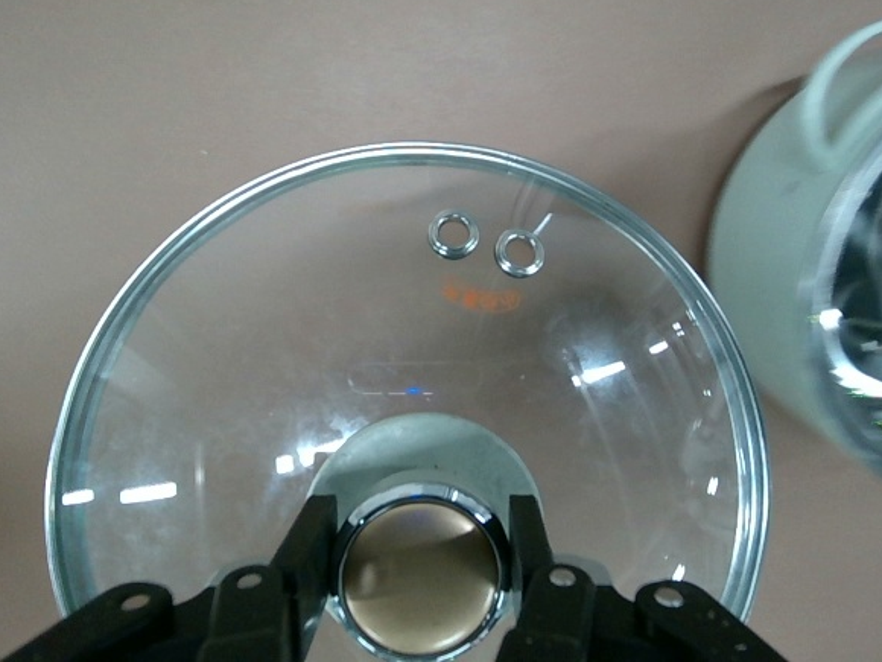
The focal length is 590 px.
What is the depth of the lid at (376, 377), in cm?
19.2
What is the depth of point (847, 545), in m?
0.463
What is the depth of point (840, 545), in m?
0.463
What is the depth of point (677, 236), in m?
0.399
